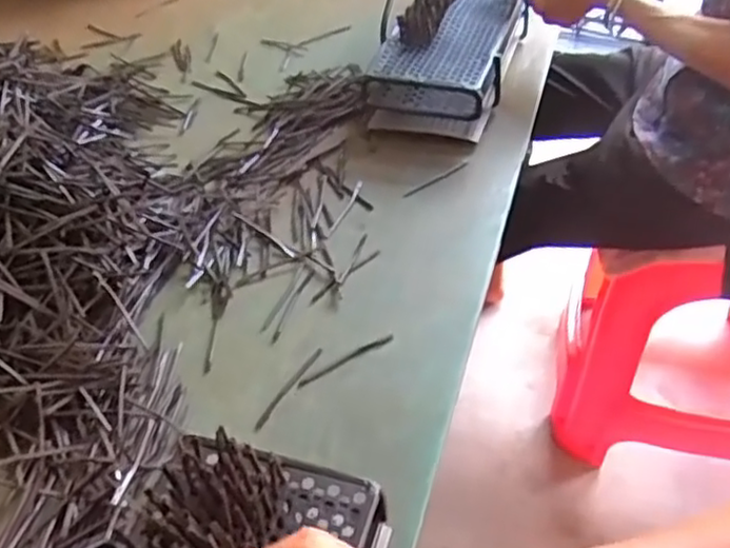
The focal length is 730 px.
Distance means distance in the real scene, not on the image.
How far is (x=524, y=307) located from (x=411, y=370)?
0.959 m

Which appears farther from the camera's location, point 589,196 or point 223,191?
point 589,196

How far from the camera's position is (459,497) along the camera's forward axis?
44.64 inches

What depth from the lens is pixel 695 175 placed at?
35.44 inches

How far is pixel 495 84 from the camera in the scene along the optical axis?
94.8cm

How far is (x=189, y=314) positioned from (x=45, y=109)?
31.2 centimetres

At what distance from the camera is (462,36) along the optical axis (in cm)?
99.8

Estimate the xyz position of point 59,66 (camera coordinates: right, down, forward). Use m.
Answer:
(-0.483, -0.328, 1.123)

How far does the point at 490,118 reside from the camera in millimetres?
953

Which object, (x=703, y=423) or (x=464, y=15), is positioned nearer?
(x=464, y=15)

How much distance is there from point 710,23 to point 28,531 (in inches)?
32.82

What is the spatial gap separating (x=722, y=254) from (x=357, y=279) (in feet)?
1.757

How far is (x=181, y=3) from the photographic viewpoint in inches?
51.61

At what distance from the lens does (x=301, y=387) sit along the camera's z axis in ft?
2.081

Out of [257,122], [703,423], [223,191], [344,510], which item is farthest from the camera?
[703,423]

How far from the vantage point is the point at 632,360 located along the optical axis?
3.746ft

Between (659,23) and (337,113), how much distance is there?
41.5 cm

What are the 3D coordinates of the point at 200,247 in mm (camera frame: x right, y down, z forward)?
(-175, -29, 773)

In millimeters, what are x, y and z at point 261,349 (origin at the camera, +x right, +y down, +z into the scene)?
(-97, 70, 687)

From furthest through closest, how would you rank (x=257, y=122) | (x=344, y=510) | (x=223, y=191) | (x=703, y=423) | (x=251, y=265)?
(x=703, y=423) → (x=257, y=122) → (x=223, y=191) → (x=251, y=265) → (x=344, y=510)

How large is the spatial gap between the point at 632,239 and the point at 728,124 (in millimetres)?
188

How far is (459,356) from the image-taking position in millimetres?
673

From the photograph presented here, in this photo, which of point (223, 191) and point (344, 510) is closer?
point (344, 510)
